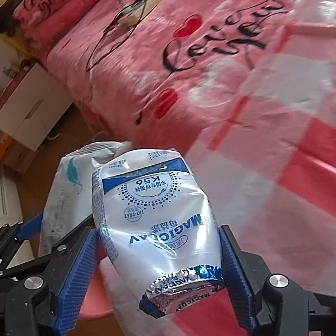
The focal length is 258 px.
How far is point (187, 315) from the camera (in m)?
0.146
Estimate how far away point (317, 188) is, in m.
0.135
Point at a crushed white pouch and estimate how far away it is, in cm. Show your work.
Location: (158, 221)
Edge pixels: (107, 253), (209, 204)
Apparent size = sqrt((209 - 107)**2 + (253 - 204)**2) = 113 px
Physical size ~ 5.0 cm
Distance from the camera = focal length * physical size / apparent size = 258 * 5.0 / 113 = 11.4 cm
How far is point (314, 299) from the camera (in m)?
0.066
